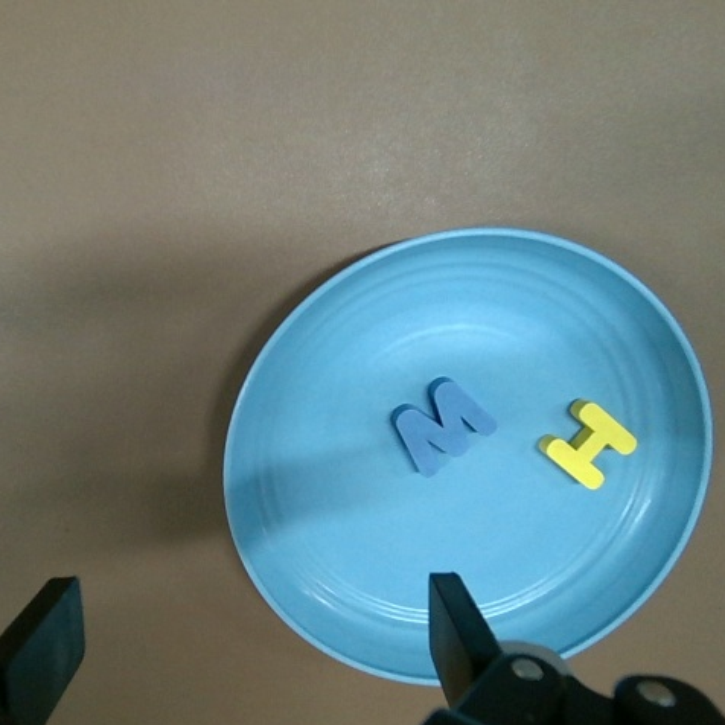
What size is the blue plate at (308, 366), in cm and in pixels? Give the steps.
Real span ~ 19.6 cm
Opposite edges: (225, 502), (709, 403)
Apparent span = sqrt((709 - 225)**2 + (502 - 403)**2) = 494 px
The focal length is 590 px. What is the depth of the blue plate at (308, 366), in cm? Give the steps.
Depth = focal length * real span / apparent span = 590 * 19.6 / 494 = 23.4 cm
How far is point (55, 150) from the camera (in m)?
0.23
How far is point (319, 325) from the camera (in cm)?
23.4
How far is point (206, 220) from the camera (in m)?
0.24
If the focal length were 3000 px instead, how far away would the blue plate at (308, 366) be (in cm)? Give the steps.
Depth = focal length * real span / apparent span = 3000 * 19.6 / 494 = 119.0 cm
